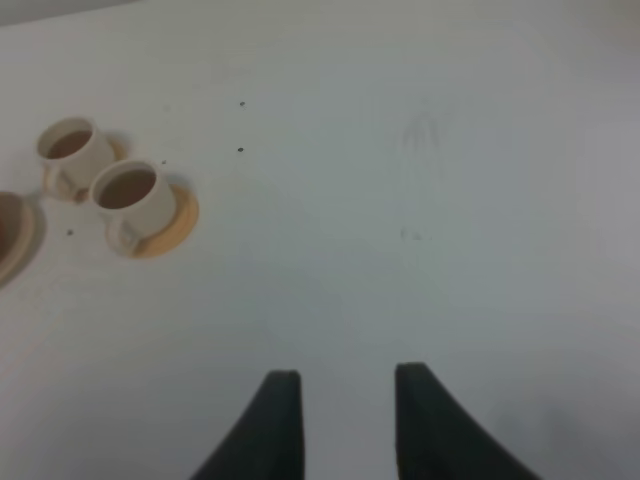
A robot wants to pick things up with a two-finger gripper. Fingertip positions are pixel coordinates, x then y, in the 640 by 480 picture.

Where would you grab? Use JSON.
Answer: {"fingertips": [[95, 235], [185, 188]]}

